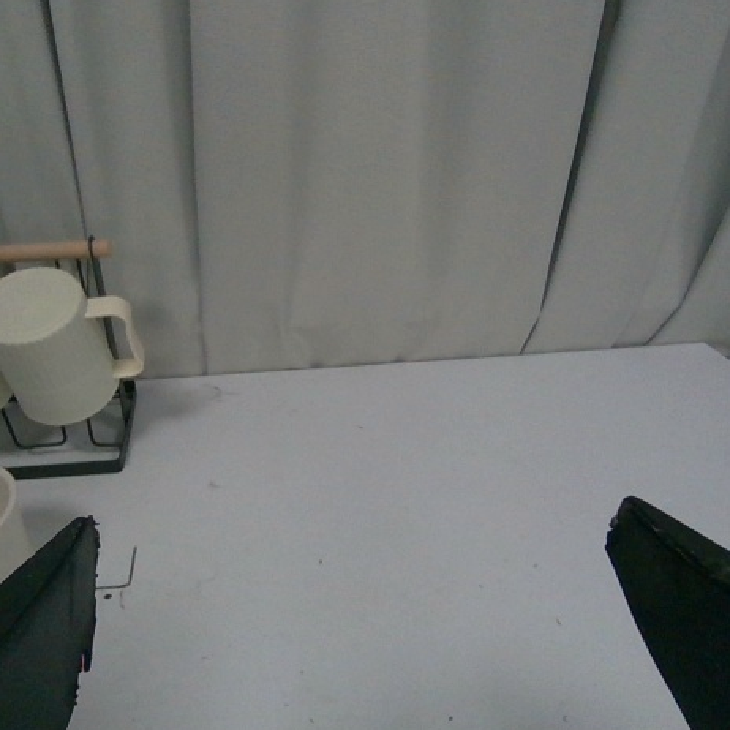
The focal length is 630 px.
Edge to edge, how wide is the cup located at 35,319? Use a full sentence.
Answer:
The breadth of the cup located at 35,319 is about 0.101m.
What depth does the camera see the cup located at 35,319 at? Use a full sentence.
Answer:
The camera is separated from the cup located at 35,319 by 0.423m.
